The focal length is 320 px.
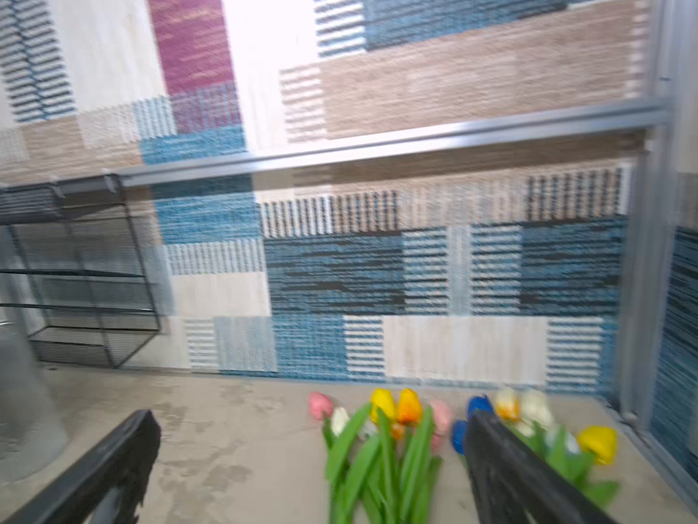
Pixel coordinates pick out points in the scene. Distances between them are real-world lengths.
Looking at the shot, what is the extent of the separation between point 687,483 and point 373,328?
0.414m

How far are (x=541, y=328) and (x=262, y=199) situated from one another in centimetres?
50.1

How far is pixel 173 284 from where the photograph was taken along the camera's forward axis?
62.9 cm

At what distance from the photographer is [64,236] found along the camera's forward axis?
0.621 metres

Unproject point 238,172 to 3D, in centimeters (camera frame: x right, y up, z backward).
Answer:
(-17.8, 13.3, -49.0)

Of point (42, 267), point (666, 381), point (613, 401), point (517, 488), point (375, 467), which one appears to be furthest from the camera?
point (42, 267)

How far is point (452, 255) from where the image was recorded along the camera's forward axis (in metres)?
0.544

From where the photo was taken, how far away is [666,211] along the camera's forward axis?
45.6 cm

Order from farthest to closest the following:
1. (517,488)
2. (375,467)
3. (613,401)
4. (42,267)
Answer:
(42,267) > (613,401) > (375,467) > (517,488)

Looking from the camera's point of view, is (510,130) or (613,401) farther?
(613,401)

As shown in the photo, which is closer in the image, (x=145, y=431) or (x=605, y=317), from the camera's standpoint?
(x=145, y=431)

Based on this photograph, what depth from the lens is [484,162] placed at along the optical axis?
1.633ft

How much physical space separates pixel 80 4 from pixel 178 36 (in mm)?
193

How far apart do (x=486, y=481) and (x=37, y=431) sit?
61.3 centimetres

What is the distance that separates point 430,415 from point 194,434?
0.356 metres

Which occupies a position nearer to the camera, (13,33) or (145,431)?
(145,431)

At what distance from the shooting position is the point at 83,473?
64 mm

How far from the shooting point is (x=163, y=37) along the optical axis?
48.7 cm

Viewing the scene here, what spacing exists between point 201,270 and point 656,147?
713 millimetres

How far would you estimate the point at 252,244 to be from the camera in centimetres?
58.5

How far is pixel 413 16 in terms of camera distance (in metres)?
0.449

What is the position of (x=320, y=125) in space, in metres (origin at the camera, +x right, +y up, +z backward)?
(-0.048, 0.205, -0.507)

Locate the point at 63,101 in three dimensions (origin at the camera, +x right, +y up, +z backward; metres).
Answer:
(-0.545, 0.286, -0.541)
